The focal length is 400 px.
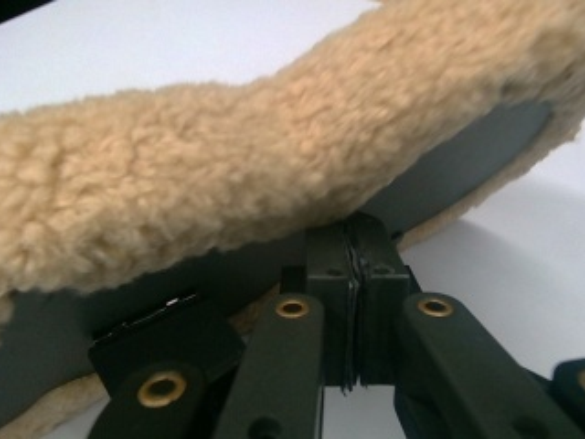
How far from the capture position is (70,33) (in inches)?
14.52

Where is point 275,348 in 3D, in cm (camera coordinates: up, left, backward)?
(-2.0, 0.3, -6.1)

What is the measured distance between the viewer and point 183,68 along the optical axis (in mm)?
309

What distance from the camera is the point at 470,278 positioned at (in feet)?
0.573

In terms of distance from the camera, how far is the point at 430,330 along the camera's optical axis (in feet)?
0.209

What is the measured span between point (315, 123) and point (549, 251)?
0.146m

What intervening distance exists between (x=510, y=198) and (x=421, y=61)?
0.457 feet

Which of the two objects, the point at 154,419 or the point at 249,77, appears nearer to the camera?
the point at 154,419

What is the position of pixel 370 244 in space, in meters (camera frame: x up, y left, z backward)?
(-0.005, -0.017, -0.087)

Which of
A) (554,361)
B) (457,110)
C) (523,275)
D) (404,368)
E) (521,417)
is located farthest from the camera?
(523,275)

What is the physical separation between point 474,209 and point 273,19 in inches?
9.86

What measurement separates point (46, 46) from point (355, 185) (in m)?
0.385

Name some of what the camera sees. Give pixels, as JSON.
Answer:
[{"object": "fleece", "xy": [240, 183]}]

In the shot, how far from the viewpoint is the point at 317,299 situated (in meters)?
0.073

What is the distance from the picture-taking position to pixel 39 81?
12.63 inches

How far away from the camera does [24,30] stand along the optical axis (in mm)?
382

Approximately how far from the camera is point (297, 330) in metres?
0.065

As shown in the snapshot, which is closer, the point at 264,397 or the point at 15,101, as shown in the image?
the point at 264,397
